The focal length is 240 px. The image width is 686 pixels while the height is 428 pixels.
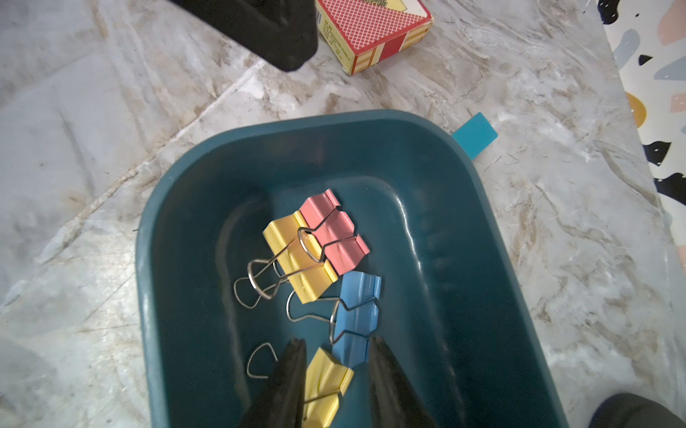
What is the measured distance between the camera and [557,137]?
247 mm

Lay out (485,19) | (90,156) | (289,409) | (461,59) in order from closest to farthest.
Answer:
(289,409), (90,156), (461,59), (485,19)

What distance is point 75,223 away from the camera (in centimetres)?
14.5

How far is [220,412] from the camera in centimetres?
11.9

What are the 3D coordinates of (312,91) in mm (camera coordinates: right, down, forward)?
(-21, -93, 197)

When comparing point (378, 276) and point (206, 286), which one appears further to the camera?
point (378, 276)

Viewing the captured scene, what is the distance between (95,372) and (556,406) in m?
0.239

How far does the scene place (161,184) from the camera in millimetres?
98

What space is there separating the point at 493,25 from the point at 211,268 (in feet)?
1.154

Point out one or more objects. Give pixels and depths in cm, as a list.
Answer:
- yellow binder clip (326, 378): 13.9 cm

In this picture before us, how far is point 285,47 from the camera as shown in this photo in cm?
7.5

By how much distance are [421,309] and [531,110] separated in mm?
226

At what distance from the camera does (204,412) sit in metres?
0.107

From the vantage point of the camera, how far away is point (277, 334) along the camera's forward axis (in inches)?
6.02

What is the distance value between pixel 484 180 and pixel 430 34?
14.6 centimetres

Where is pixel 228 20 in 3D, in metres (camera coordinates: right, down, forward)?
(-0.029, -0.048, 0.064)

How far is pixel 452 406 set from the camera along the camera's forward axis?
166 mm

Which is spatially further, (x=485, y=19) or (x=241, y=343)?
(x=485, y=19)
